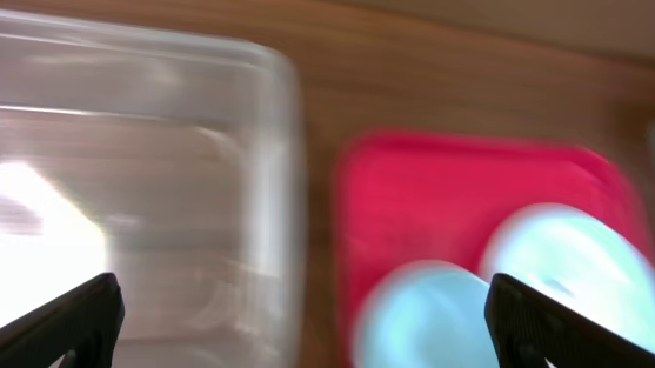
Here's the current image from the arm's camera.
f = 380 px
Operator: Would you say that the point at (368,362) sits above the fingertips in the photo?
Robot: no
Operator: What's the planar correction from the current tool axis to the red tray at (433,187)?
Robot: right 10.9 cm, down 9.7 cm
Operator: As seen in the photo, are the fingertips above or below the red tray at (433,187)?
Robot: below
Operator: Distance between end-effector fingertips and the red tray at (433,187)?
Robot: 26.0 cm
